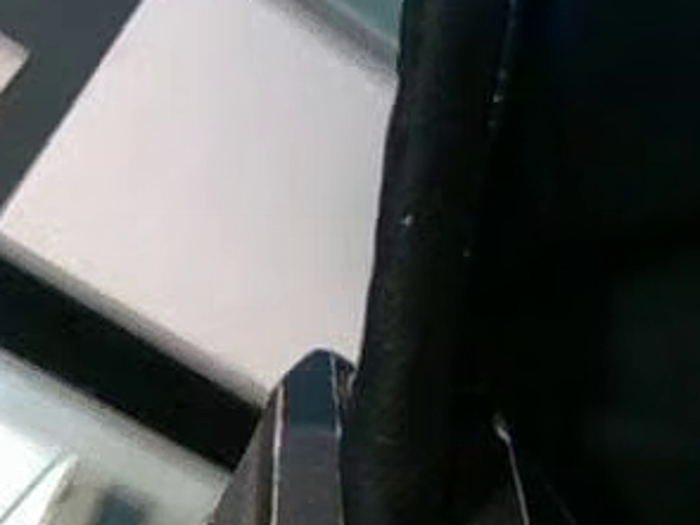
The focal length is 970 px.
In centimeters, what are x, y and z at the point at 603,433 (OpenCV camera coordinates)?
(2.5, 1.7, 9.7)

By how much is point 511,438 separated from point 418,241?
1.9 centimetres

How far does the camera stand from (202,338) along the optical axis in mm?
1068

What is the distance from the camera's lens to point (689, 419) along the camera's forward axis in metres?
0.097

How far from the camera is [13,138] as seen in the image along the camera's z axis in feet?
3.500

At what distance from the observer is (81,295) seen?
1.012 metres

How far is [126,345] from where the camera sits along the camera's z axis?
1.034 m

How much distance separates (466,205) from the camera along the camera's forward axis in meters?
0.080

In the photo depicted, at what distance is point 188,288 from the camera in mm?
1093

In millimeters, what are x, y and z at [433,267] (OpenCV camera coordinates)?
(6, 0, 78)

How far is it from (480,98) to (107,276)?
99.7cm

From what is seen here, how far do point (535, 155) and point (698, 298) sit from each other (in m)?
0.023

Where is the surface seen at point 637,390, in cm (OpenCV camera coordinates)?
(2.8, 1.3, 9.7)

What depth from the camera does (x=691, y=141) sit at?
3.86 inches

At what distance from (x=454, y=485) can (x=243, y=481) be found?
1.7 cm

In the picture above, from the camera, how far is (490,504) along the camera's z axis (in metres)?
0.076
